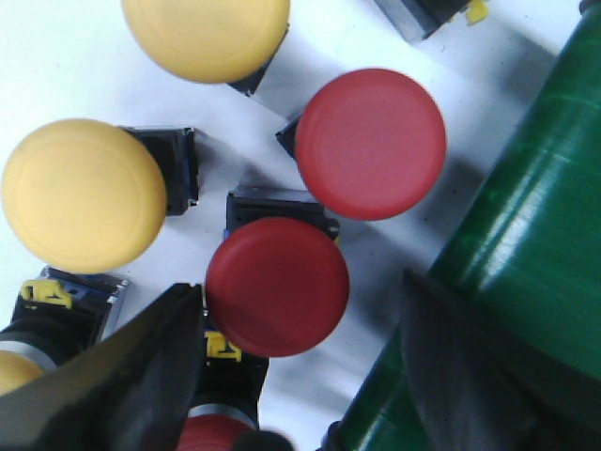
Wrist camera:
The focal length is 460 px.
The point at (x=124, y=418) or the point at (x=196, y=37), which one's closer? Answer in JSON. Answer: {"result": "point at (x=124, y=418)"}
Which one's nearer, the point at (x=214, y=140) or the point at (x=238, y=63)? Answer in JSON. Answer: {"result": "point at (x=238, y=63)"}
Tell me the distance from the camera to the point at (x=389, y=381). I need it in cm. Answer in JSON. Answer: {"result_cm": 13.9}
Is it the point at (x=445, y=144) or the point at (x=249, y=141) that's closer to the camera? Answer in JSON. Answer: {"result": "point at (x=445, y=144)"}
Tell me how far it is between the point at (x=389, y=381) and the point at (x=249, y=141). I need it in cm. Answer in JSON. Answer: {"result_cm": 10.4}
